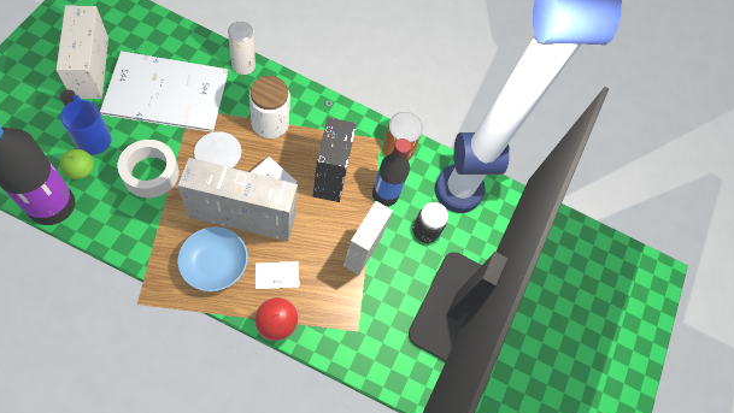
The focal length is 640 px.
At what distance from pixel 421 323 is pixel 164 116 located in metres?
0.706

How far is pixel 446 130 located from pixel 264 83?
113.6cm

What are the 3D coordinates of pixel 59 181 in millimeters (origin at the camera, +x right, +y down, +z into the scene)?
(-570, -48, 1239)

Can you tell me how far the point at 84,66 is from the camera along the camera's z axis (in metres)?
1.330

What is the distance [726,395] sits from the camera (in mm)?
2090

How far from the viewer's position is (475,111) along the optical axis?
2.400 metres

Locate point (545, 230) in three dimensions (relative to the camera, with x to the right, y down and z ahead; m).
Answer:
(0.257, 0.035, 0.913)

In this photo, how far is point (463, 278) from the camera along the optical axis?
135.6cm

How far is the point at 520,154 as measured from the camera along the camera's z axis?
2350 millimetres

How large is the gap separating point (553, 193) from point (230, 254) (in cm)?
66.8

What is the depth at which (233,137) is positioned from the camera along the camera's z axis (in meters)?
1.425

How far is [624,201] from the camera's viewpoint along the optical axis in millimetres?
2327

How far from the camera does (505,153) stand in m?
1.236

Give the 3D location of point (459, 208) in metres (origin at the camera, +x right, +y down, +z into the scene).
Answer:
(0.204, 0.005, 1.397)

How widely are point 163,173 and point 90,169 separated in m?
0.145

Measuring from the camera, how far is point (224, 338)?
198.1cm
